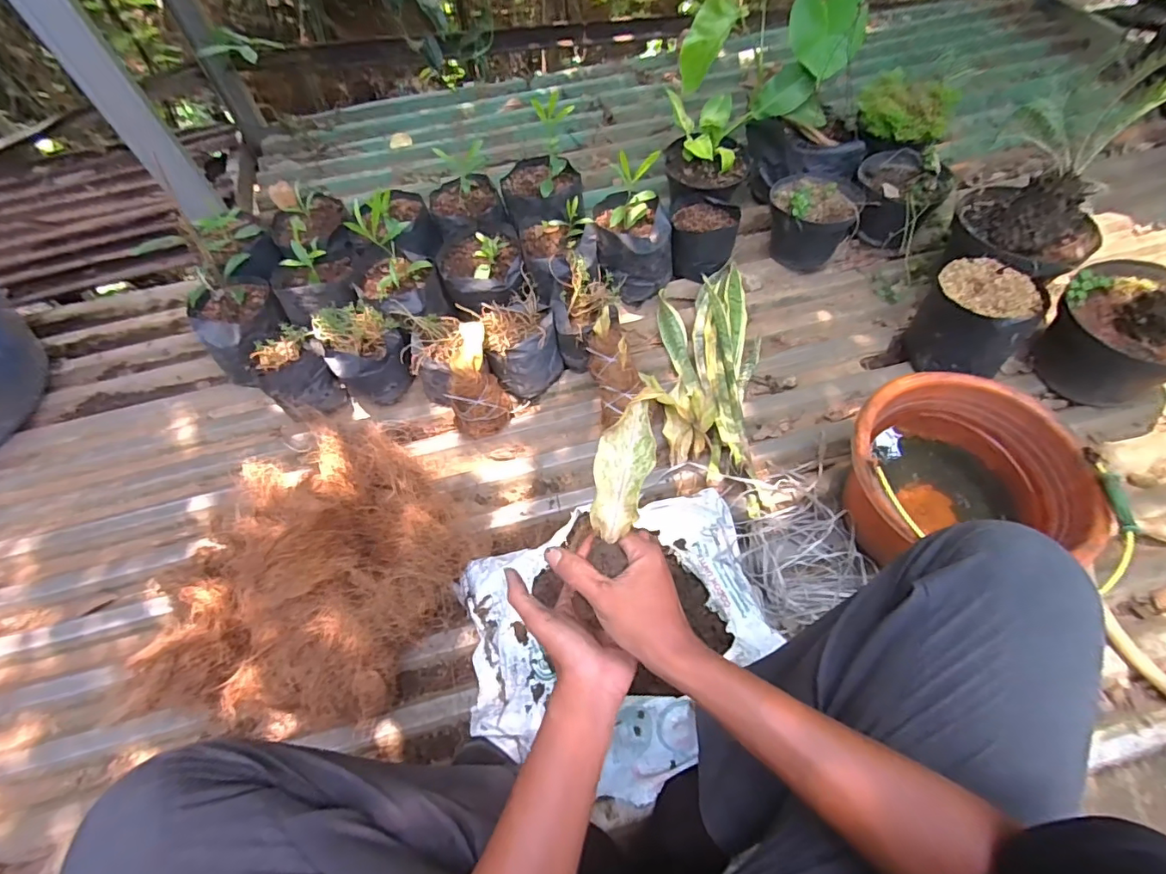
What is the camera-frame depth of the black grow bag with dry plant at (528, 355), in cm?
94.7
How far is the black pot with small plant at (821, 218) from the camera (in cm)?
107.2
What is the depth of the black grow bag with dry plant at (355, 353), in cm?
94.5
